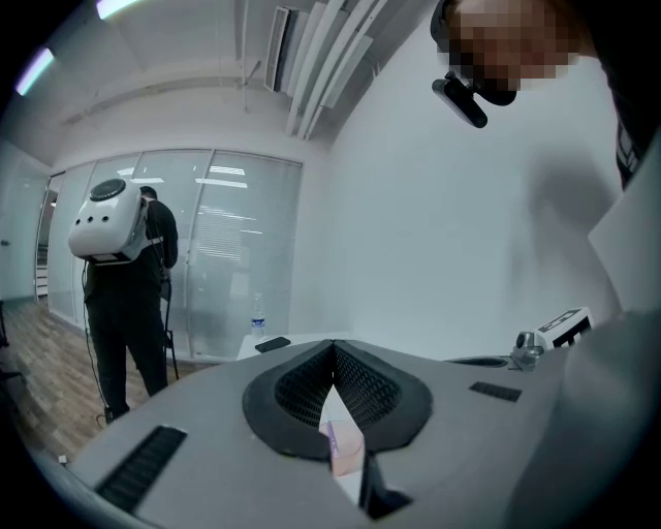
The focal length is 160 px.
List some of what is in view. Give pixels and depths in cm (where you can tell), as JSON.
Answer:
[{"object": "white backpack", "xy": [106, 220]}, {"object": "water bottle", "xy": [258, 312]}, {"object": "dark phone", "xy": [273, 343], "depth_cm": 62.0}]

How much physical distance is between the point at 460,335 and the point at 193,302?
78.28 inches

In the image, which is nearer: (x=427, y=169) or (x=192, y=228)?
(x=427, y=169)

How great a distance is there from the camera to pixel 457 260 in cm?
40.4

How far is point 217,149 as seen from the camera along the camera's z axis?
1.28m

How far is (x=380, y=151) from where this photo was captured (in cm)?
77.6

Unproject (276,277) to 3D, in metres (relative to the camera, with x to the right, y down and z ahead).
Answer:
(-0.573, 0.133, 1.562)

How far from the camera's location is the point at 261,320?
65.5 cm

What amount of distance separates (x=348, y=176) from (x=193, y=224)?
1.57 meters

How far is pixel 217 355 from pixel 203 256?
1062 mm

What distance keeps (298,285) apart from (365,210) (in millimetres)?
1040

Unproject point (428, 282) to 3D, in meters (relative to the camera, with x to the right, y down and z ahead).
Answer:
(0.341, 0.064, 0.499)

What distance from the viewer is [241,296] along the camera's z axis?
1434 millimetres

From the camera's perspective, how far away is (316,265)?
1673mm

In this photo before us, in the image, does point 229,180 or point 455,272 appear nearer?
point 455,272

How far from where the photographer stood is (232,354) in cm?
137.5

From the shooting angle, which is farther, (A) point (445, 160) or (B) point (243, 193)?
(B) point (243, 193)

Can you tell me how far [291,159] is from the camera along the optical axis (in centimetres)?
159.1
